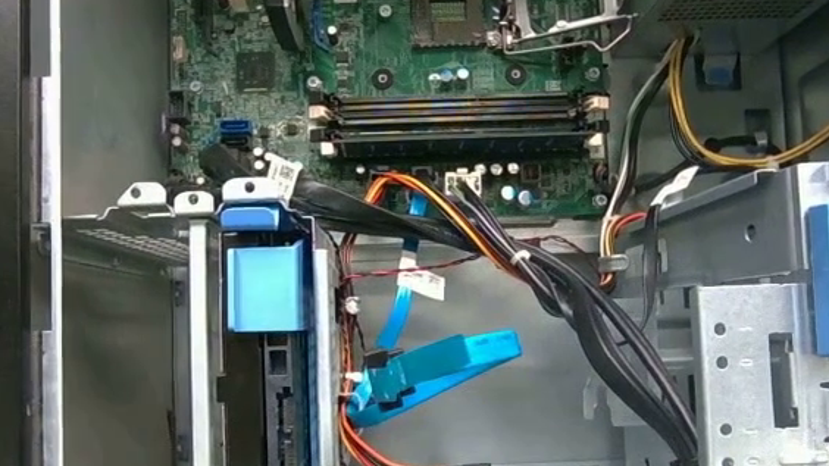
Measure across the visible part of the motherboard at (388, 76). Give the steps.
True span: about 24.5 cm
Edges: (171, 76), (606, 76)
Span in pixels = 606 - 171 = 435 px
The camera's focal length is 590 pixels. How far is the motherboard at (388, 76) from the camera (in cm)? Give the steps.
Depth = focal length * true span / span in pixels = 590 * 24.5 / 435 = 33.2 cm
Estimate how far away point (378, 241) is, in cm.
33.2
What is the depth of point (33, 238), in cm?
16.9
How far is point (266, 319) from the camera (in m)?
0.180
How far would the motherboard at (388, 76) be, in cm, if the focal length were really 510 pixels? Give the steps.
Depth = focal length * true span / span in pixels = 510 * 24.5 / 435 = 28.7 cm
